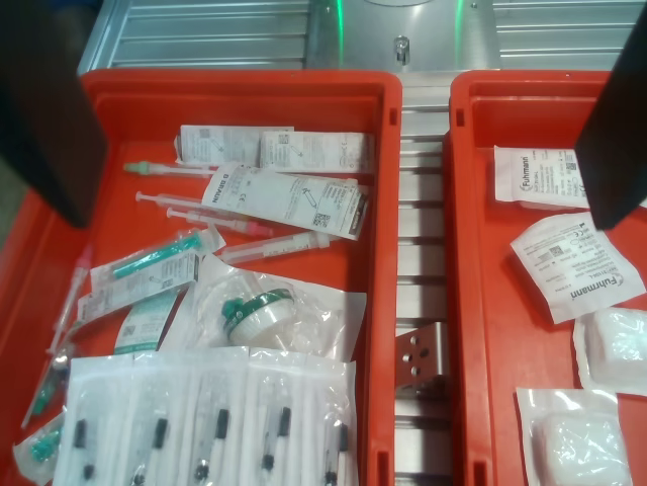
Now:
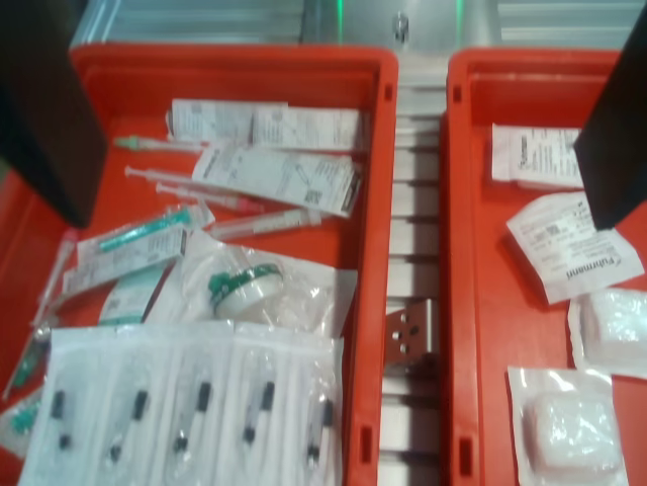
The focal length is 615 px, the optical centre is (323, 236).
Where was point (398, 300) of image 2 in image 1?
[407, 322]
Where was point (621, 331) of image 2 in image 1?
[625, 351]
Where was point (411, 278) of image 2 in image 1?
[419, 300]
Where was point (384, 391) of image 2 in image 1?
[396, 414]
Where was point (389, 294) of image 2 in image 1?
[398, 316]
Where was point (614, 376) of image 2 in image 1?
[619, 394]
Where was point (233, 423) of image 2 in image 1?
[251, 450]
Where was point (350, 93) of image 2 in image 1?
[354, 116]
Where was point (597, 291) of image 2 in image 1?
[601, 310]
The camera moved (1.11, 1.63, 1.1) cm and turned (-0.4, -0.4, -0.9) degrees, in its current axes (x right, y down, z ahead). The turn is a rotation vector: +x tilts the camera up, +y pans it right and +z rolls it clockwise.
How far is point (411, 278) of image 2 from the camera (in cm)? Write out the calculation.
Match in image 1: (419, 300)
Lens distortion: small
Without the rotation = (419, 300) rotated by (0.4, 0.4, 0.9) degrees = (422, 297)
Parallax in y = 297 - 278 = 19 px
Pixels from centre = 297 - 236 = 61 px
Depth = (focal length * move down - pixels from centre * move ahead) / parallax = (615 * 1.63 - 61 * 1.1) / 19 = (1002.45 - 67.1) / 19 = 935.35 / 19 = 49.2 cm
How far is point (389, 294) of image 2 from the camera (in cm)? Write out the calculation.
Match in image 1: (398, 316)
Lens distortion: small
Without the rotation = (398, 316) rotated by (0.4, 0.4, 0.9) degrees = (401, 313)
Parallax in y = 313 - 294 = 19 px
Pixels from centre = 313 - 236 = 77 px
Depth = (focal length * move down - pixels from centre * move ahead) / parallax = (615 * 1.63 - 77 * 1.1) / 19 = (1002.45 - 84.7) / 19 = 917.75 / 19 = 48.3 cm
